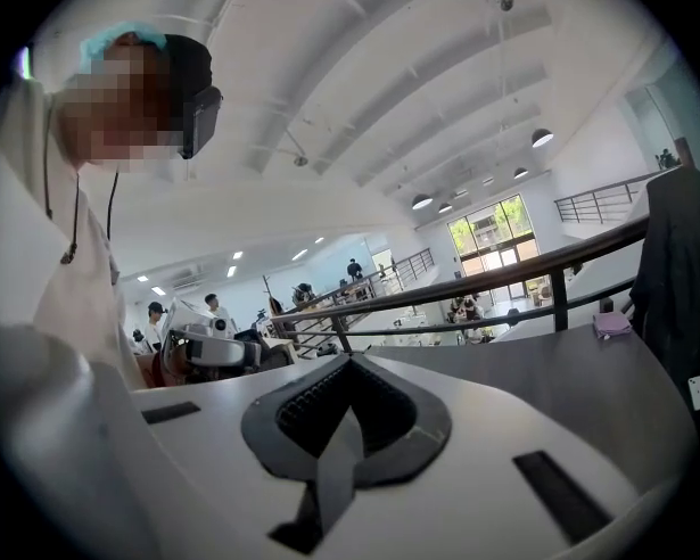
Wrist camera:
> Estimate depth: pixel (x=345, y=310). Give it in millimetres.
about 1175 millimetres
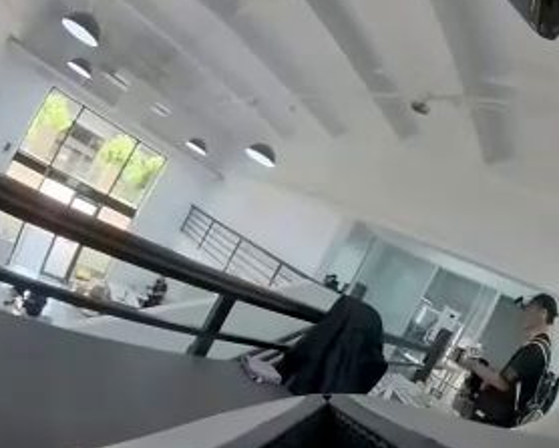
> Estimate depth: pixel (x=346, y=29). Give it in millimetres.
about 2839 millimetres
